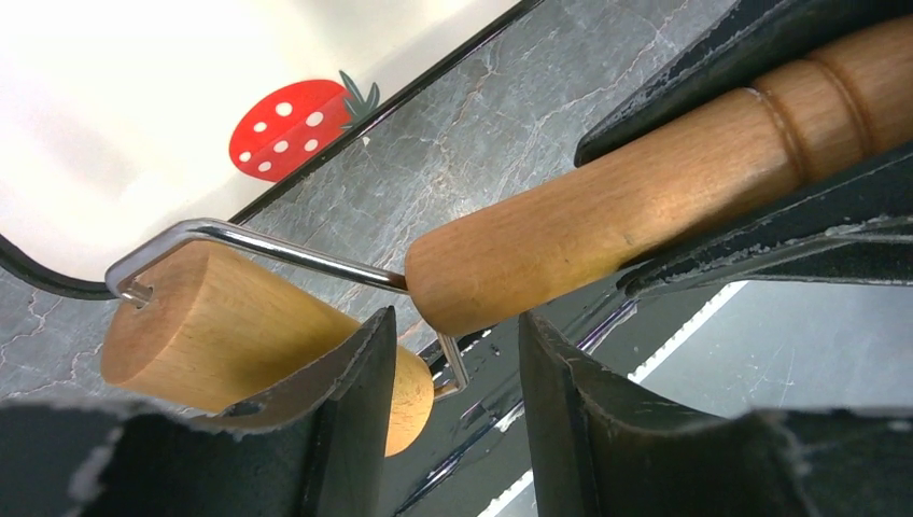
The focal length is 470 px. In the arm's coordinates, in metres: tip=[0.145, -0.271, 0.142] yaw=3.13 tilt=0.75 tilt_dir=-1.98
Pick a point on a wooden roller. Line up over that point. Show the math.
Wooden roller: at (229, 329)
Spot straight below the gripper: (380, 249)
Error right in the picture ≈ -0.063 m
Error up in the picture ≈ 0.011 m, ignoring height (the point only appears below the landing spot because of the viewpoint)
Picture right, in the arm's axes = (cos(yaw), sin(yaw)) = (cos(3.13), sin(3.13)) = (-1.000, 0.012)
Picture up, in the arm's axes = (-sin(yaw), cos(yaw)) = (-0.012, -1.000)
Move = error right × picture right + error up × picture up = -0.063 × (-1.000, 0.012) + 0.011 × (-0.012, -1.000) = (0.063, -0.012) m
Goal = tip + move = (0.145, -0.271) + (0.063, -0.012) = (0.208, -0.283) m
Distance to move = √(0.063² + (-0.012)²) = 0.064 m
Already lined up (within 0.02 m)? 0.064 ≥ 0.02, so no
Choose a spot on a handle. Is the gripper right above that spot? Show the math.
Handle: at (819, 115)
Spot straight below the gripper: (380, 249)
Error right in the picture ≈ 0.042 m
Error up in the picture ≈ 0.056 m
Picture right, in the arm's axes = (cos(yaw), sin(yaw)) = (cos(3.13), sin(3.13)) = (-1.000, 0.012)
Picture up, in the arm's axes = (-sin(yaw), cos(yaw)) = (-0.012, -1.000)
Move = error right × picture right + error up × picture up = 0.042 × (-1.000, 0.012) + 0.056 × (-0.012, -1.000) = (-0.043, -0.055) m
Goal = tip + move = (0.145, -0.271) + (-0.043, -0.055) = (0.102, -0.326) m
Distance to move = √((-0.043)² + (-0.055)²) = 0.070 m
Lined up (within 0.02 m)? 0.070 ≥ 0.02, so no
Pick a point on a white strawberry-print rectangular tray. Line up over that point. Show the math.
White strawberry-print rectangular tray: at (176, 99)
Spot straight below the gripper: (380, 249)
Error right in the picture ≈ -0.096 m
Error up in the picture ≈ 0.078 m
Picture right, in the arm's axes = (cos(yaw), sin(yaw)) = (cos(3.13), sin(3.13)) = (-1.000, 0.012)
Picture up, in the arm's axes = (-sin(yaw), cos(yaw)) = (-0.012, -1.000)
Move = error right × picture right + error up × picture up = -0.096 × (-1.000, 0.012) + 0.078 × (-0.012, -1.000) = (0.095, -0.079) m
Goal = tip + move = (0.145, -0.271) + (0.095, -0.079) = (0.240, -0.350) m
Distance to move = √(0.095² + (-0.079)²) = 0.124 m
Already lined up (within 0.02 m)? 0.124 ≥ 0.02, so no
